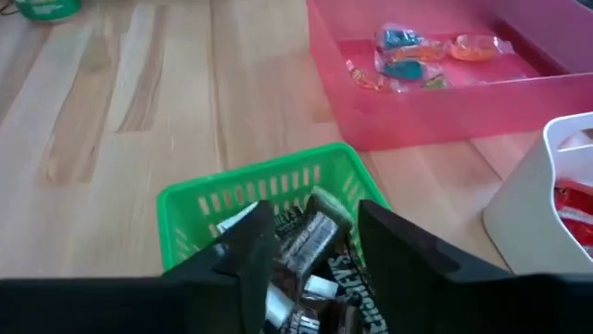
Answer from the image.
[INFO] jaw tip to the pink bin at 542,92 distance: 224mm
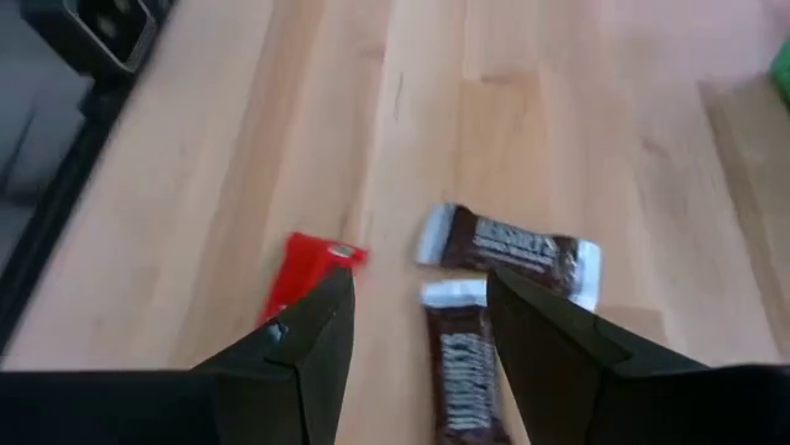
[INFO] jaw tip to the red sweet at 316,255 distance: 76mm
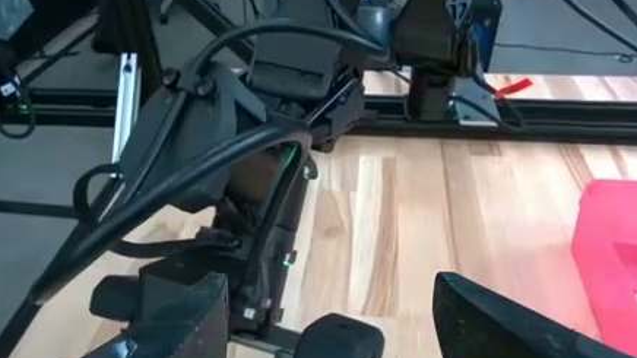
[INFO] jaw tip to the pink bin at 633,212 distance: 436mm
